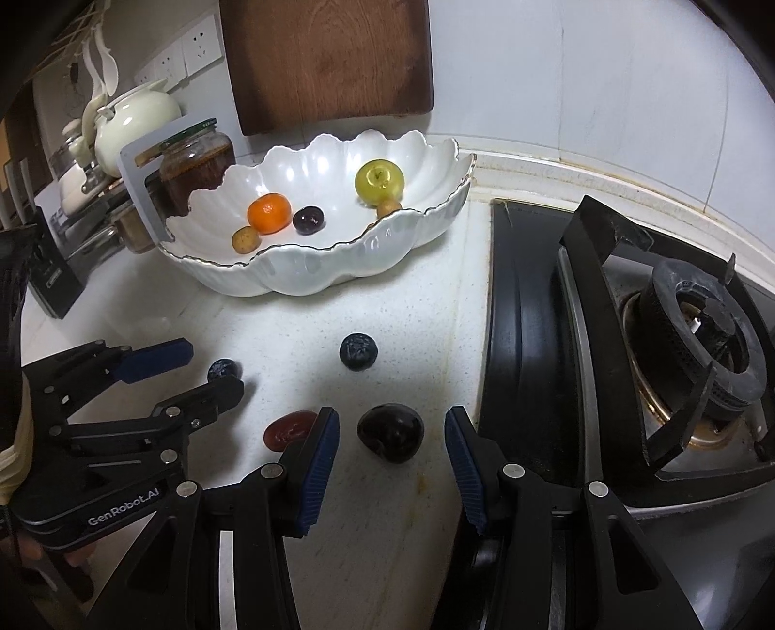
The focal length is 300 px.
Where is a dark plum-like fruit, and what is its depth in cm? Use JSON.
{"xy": [390, 432], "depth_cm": 12.1}
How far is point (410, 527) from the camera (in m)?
0.11
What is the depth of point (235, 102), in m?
0.28
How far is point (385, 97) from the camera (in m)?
0.25
